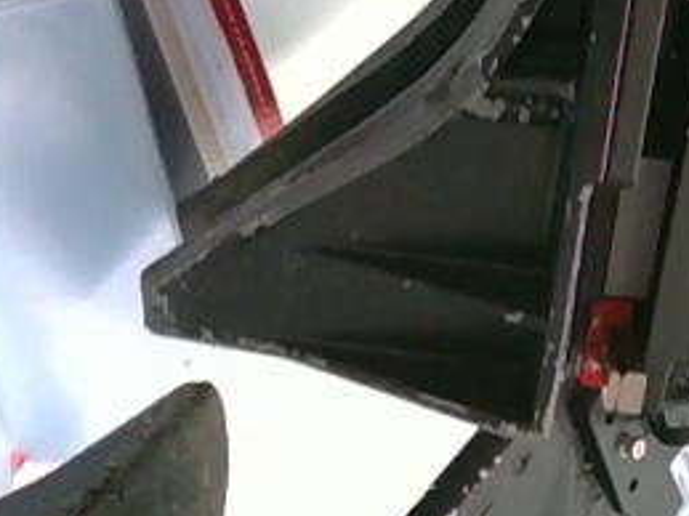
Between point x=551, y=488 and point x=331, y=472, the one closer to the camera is point x=331, y=472.
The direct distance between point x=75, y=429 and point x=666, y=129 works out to 0.159 m.
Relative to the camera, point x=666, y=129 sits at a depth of 0.179 m.
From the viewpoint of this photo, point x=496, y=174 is 0.192 m away.
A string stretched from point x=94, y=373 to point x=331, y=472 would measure 0.091 m.
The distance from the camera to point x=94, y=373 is 0.274 m.
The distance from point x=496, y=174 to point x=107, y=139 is 0.106 m.
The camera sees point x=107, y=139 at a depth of 0.263 m.
